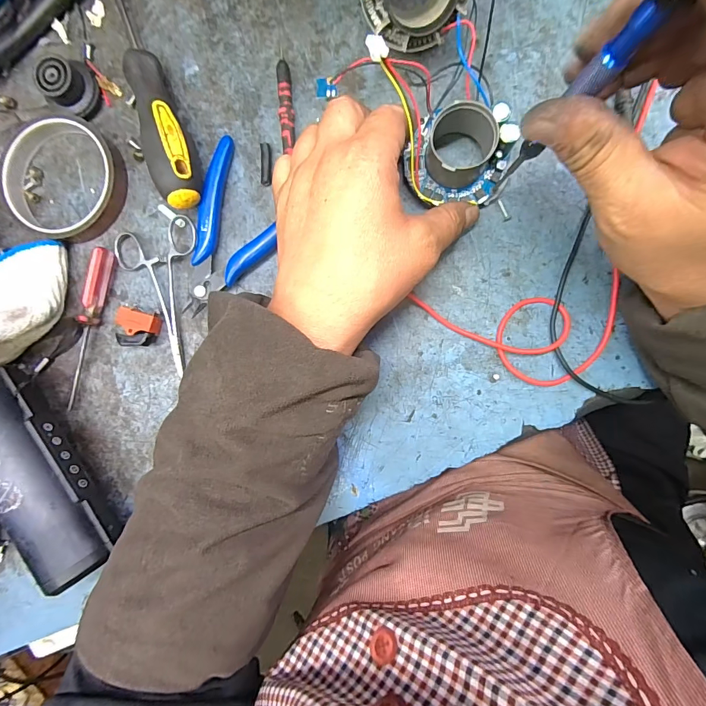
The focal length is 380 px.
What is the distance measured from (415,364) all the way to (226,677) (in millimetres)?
217

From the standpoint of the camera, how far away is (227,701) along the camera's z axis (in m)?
0.214

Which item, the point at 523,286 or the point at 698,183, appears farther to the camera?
the point at 523,286

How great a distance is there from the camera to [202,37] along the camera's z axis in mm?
278

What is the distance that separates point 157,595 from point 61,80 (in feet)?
1.102

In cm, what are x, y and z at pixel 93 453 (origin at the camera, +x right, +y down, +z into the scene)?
(-19.8, 7.6, 29.2)

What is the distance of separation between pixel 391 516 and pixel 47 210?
374mm

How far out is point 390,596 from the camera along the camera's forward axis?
9.03 inches

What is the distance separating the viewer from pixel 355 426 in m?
0.272

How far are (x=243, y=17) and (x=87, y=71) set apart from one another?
0.120 metres

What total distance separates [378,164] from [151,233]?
188 millimetres

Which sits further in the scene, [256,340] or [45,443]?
[45,443]

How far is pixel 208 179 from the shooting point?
0.265 m

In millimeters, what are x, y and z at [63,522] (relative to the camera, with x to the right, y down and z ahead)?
(-187, 109, 247)

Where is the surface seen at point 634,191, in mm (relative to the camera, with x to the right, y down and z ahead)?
(114, -66, 155)

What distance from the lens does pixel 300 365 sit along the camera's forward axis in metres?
0.173

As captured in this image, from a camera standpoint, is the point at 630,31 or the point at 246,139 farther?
the point at 246,139

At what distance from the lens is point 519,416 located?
0.261m

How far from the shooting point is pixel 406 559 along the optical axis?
0.812 ft

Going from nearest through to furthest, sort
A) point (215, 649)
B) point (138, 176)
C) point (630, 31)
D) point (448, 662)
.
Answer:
point (630, 31) < point (448, 662) < point (215, 649) < point (138, 176)

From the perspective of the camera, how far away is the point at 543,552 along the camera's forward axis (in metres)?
0.231

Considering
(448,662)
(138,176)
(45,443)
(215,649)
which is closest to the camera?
(448,662)

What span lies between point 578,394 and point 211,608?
0.254m
